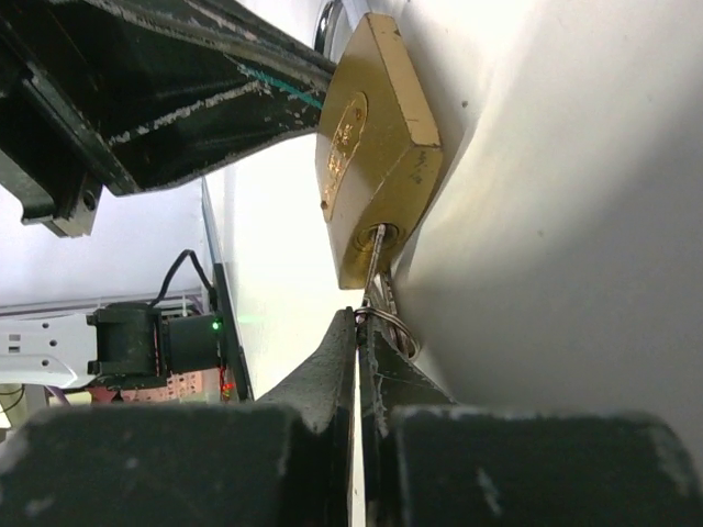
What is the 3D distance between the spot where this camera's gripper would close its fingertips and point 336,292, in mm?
54

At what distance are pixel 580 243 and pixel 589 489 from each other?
0.197 ft

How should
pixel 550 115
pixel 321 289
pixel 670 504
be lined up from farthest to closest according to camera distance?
pixel 321 289, pixel 550 115, pixel 670 504

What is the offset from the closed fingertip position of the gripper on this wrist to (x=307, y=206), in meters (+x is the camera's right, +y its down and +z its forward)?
(-0.024, -0.045, 0.084)

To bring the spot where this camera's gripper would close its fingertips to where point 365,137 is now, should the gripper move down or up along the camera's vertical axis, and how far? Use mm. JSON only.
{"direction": "up", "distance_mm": 50}

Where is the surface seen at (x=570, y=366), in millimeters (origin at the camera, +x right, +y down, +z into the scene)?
(41, 19, 86)

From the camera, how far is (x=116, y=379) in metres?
0.468

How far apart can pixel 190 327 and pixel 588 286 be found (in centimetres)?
49.0

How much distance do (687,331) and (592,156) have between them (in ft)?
0.102

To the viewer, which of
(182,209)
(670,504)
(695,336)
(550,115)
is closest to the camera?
(670,504)

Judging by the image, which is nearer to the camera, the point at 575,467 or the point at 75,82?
the point at 575,467

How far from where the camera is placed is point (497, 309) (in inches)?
4.12

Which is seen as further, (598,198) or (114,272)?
(114,272)

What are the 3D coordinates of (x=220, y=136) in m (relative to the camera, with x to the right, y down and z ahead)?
(-0.043, -0.042, 0.158)

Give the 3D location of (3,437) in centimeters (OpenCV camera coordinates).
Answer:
(-59.5, 29.8, 81.9)

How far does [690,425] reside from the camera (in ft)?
0.217

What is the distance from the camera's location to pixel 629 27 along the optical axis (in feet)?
0.229

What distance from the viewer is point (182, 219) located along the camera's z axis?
0.805m

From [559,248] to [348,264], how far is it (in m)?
0.067

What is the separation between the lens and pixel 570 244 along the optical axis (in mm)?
84

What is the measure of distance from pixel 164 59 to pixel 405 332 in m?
0.103

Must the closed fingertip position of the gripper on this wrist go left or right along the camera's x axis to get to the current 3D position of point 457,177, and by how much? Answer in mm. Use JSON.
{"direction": "right", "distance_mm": 23}

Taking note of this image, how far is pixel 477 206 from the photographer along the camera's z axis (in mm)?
108

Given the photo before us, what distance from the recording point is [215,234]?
612 millimetres

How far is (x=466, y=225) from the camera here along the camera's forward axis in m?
0.112

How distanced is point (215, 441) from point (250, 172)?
345 millimetres
